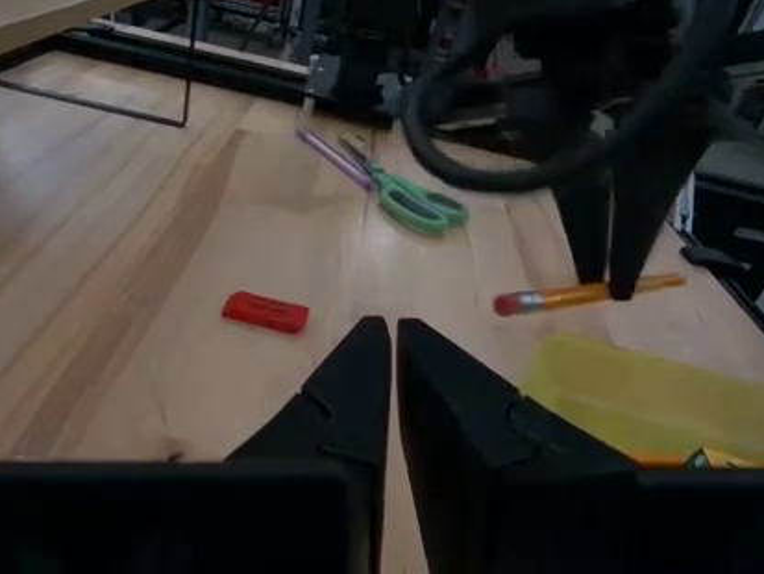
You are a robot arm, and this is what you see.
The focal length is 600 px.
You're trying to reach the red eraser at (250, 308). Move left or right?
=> left
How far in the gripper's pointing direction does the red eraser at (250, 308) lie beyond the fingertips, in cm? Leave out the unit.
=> 24.0
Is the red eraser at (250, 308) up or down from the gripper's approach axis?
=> down
